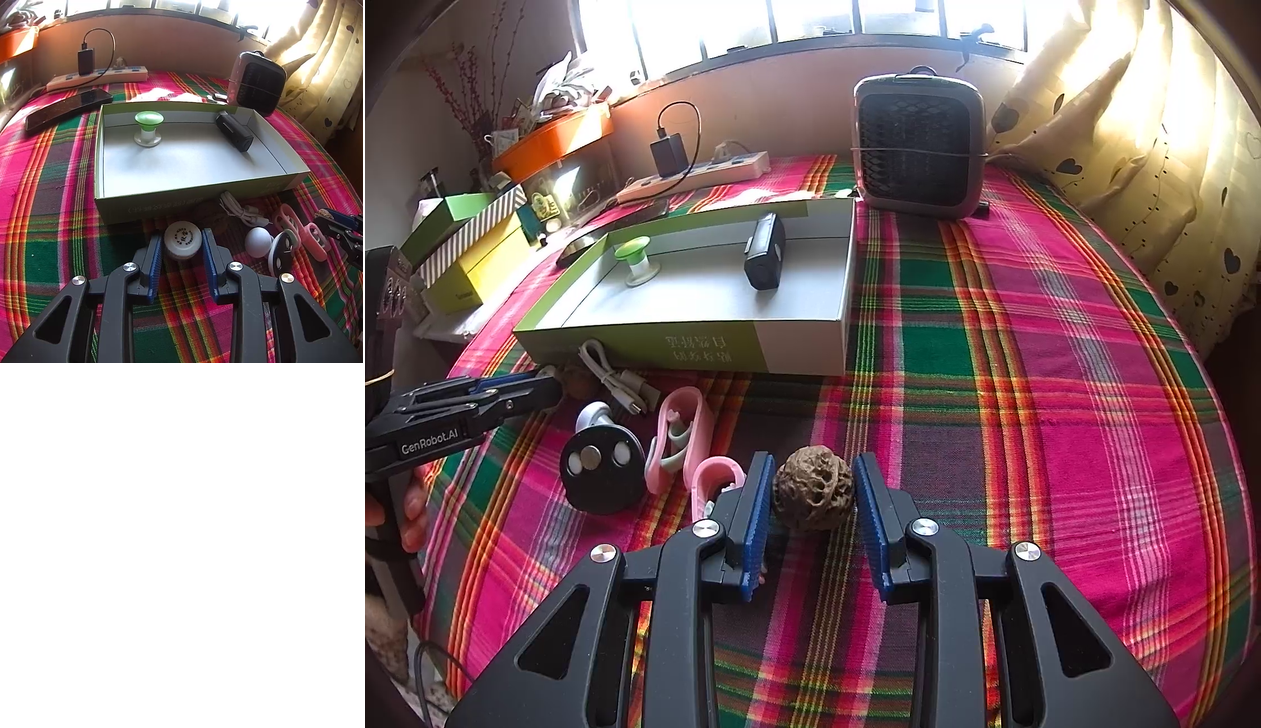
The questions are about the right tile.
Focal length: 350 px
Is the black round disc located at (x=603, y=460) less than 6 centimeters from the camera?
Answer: No
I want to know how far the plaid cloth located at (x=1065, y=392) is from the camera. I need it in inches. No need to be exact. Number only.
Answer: 6
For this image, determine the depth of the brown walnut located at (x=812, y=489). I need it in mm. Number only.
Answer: 107
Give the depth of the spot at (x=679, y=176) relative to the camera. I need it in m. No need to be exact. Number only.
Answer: 0.42
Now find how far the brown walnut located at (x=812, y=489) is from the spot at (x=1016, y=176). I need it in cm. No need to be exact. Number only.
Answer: 53
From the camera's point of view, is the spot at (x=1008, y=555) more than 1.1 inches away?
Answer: Yes
